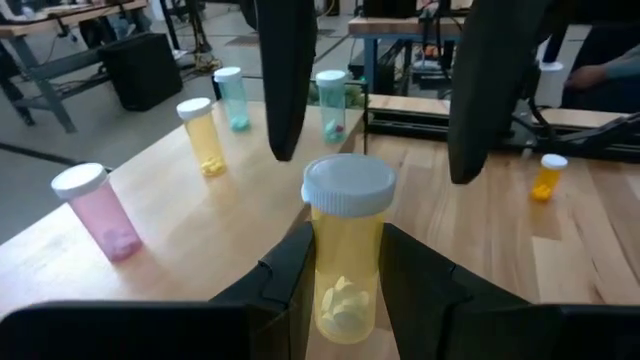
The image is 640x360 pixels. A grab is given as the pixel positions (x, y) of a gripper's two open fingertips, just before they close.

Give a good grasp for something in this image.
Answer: [[527, 173], [568, 185]]

